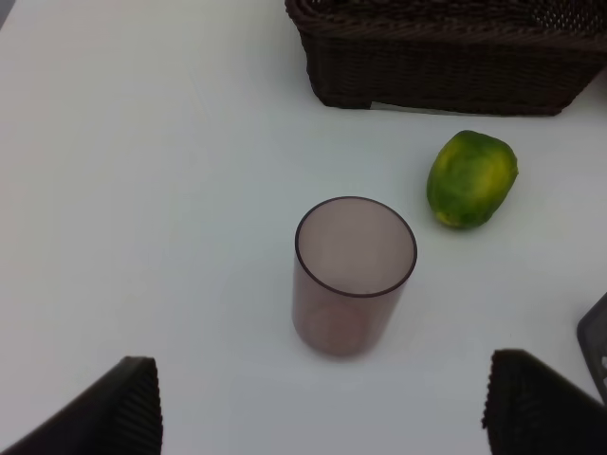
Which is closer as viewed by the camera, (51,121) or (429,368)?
(429,368)

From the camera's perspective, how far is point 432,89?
51.4cm

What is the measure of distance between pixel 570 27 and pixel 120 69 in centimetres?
42.7

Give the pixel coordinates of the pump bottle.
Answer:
[594,345]

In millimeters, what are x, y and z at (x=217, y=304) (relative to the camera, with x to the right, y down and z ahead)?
(-65, 52, 410)

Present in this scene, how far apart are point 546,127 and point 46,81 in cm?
46.3

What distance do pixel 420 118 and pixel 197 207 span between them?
0.23m

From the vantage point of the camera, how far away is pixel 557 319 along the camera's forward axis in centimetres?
42.5

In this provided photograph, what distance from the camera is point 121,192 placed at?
46.1 cm

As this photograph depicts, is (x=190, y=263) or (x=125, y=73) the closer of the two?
(x=190, y=263)

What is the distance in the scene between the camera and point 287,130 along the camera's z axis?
20.36 inches

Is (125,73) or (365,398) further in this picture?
(125,73)

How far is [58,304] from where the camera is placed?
1.314 ft

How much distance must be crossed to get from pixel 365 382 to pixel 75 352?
7.59 inches

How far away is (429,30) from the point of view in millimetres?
453

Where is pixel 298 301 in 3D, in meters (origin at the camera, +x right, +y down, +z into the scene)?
(-0.006, 0.044, 0.359)

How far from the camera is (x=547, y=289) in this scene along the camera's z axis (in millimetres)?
440

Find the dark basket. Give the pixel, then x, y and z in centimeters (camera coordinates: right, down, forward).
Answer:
(446, 58), at (11.3, -14.3, 47.8)

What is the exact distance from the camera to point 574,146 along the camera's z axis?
534 mm
